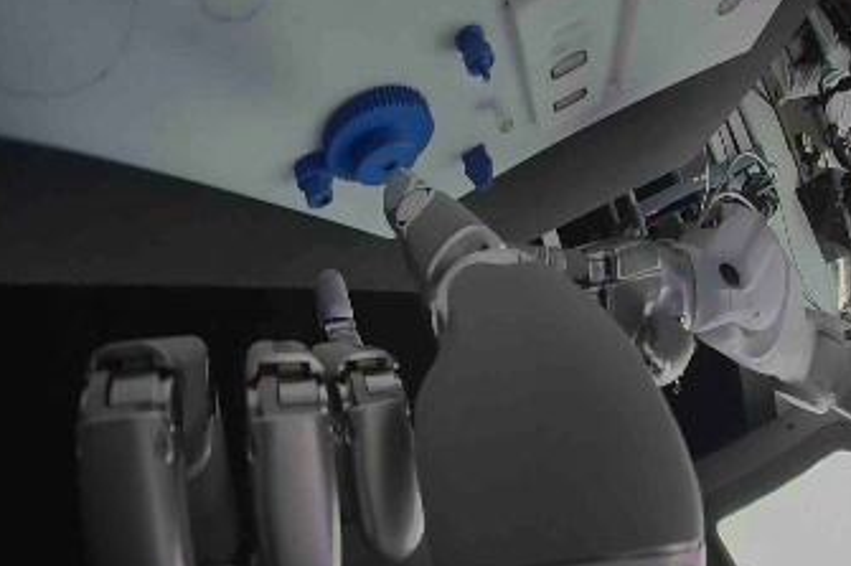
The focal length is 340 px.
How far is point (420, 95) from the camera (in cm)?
16.3
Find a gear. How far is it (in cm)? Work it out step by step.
Position in the image: (372, 133)
Endpoints: (329, 165), (426, 103)
Span in pixels = sqrt((426 - 329)^2 + (165 - 103)^2) = 115 px
Physical span ≈ 5.6 cm
Depth = focal length * physical span / span in pixels = 340 * 5.6 / 115 = 16.6 cm
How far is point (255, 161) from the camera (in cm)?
15.7
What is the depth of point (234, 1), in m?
0.082
